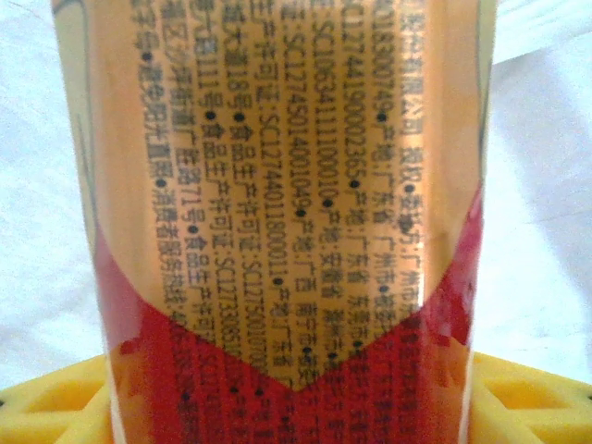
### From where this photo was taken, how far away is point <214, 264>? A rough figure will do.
I'd say 6 centimetres.

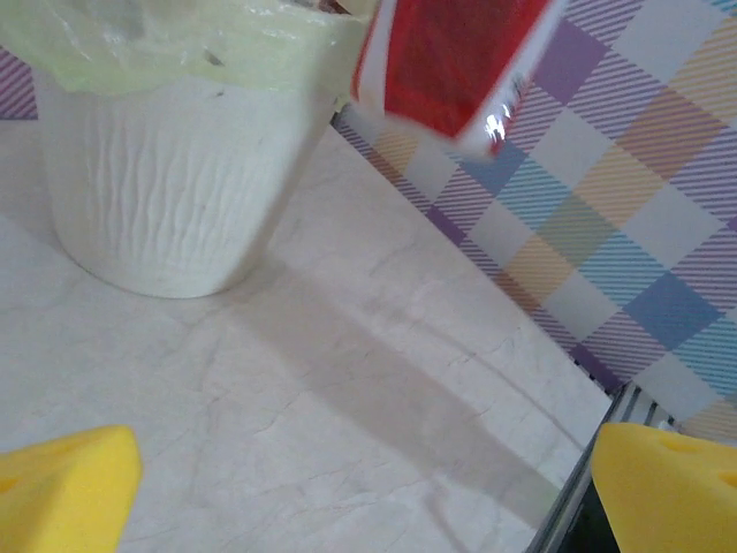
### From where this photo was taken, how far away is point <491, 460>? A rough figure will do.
I'd say 48 centimetres.

